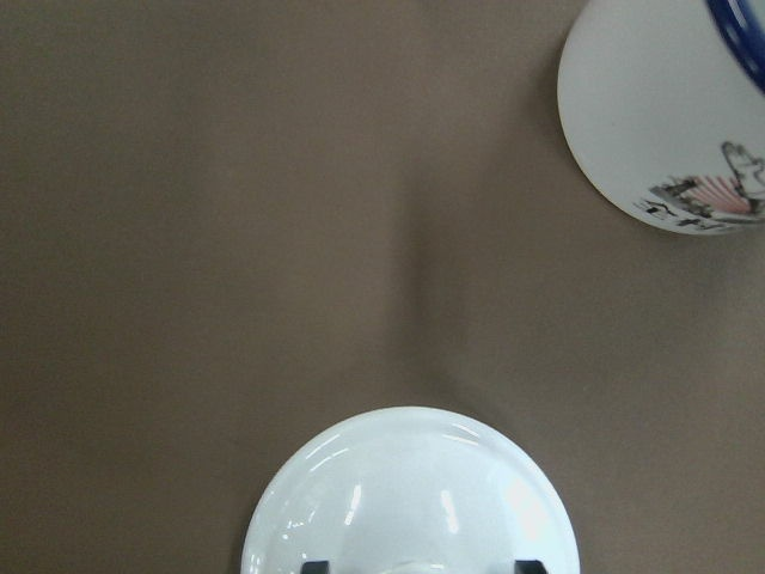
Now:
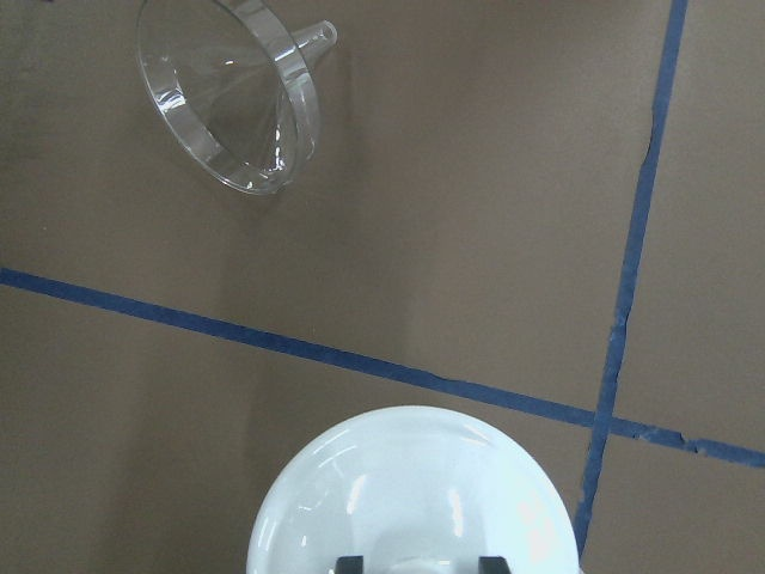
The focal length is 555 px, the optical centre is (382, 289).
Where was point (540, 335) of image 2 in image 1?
out of view
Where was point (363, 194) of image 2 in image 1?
out of view
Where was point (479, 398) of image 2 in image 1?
out of view
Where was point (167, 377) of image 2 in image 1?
out of view
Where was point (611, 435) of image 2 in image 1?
out of view
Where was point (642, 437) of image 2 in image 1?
out of view
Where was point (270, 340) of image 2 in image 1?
out of view
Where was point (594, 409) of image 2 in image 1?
out of view
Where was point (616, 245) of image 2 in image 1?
out of view
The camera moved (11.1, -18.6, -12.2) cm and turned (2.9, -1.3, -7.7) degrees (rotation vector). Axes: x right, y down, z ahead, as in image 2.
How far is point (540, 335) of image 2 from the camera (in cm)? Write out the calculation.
Match in image 1: out of view, so can't triangulate
Depth by eye ≈ 32.6 cm
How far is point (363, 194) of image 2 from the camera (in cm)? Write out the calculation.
Match in image 1: out of view, so can't triangulate
Depth by eye ≈ 33.6 cm
